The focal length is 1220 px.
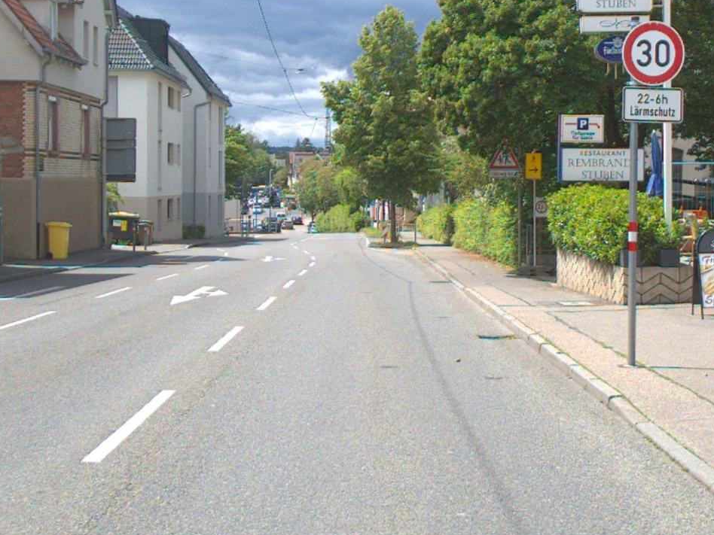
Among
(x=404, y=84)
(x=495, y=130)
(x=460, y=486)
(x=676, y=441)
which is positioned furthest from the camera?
(x=404, y=84)

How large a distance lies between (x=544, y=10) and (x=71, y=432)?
21243 mm

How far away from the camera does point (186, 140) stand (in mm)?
75155

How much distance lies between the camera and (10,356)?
13.0 meters

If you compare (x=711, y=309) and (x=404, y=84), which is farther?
(x=404, y=84)

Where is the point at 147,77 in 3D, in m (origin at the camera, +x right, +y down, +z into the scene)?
(-9.96, -8.65, 58.07)

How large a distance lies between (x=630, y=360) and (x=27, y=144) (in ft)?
90.8

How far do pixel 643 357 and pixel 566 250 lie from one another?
1308 cm

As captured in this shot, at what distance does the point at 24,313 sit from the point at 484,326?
7.01m

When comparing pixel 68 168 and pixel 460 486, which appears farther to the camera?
pixel 68 168

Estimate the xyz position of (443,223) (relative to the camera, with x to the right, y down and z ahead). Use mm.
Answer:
(4638, -2290, 65260)

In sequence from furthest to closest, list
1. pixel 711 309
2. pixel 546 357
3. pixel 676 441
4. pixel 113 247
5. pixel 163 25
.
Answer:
1. pixel 163 25
2. pixel 113 247
3. pixel 711 309
4. pixel 546 357
5. pixel 676 441

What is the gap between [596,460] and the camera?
310 inches

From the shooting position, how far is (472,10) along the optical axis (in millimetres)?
28855

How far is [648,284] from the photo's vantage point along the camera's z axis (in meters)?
19.2

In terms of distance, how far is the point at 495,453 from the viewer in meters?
8.04

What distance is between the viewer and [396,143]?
2266 inches

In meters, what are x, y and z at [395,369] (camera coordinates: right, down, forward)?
(0.39, 0.98, 12.37)

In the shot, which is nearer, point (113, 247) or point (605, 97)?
point (605, 97)

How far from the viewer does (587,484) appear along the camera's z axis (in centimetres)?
714

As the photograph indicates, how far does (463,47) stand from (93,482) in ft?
73.7

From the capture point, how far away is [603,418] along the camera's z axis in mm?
9343

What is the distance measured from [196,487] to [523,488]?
188cm
